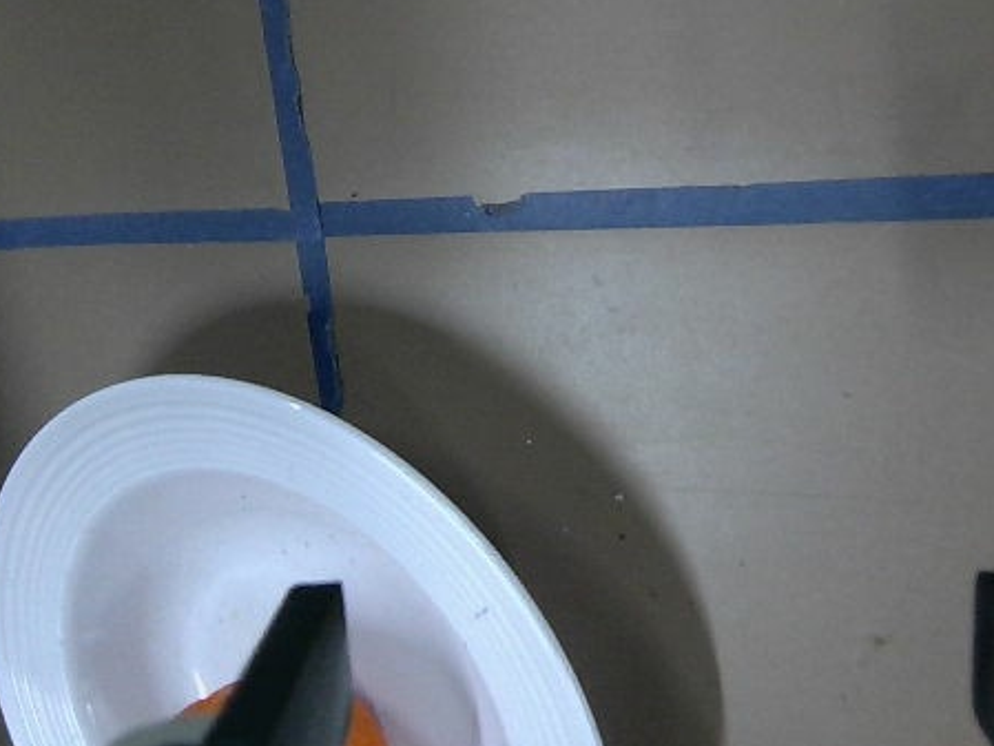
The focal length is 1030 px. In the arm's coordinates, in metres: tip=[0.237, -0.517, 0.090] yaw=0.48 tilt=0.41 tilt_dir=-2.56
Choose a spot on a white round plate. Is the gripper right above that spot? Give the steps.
White round plate: at (162, 512)
Spot straight below the gripper: (786, 413)
Offset right in the picture ≈ -0.181 m
Offset up in the picture ≈ -0.045 m
Picture right, in the arm's axes = (cos(yaw), sin(yaw)) = (cos(0.48), sin(0.48)) = (0.887, 0.462)
Picture up, in the arm's axes = (-sin(yaw), cos(yaw)) = (-0.462, 0.887)
Move = offset right · picture right + offset up · picture up = -0.181 · (0.887, 0.462) + (-0.045) · (-0.462, 0.887) = (-0.140, -0.124) m
Goal = tip + move = (0.237, -0.517) + (-0.140, -0.124) = (0.097, -0.641) m
Length of the move = √((-0.140)² + (-0.124)²) = 0.187 m
Lined up (within 0.02 m)? 0.187 ≥ 0.02, so no
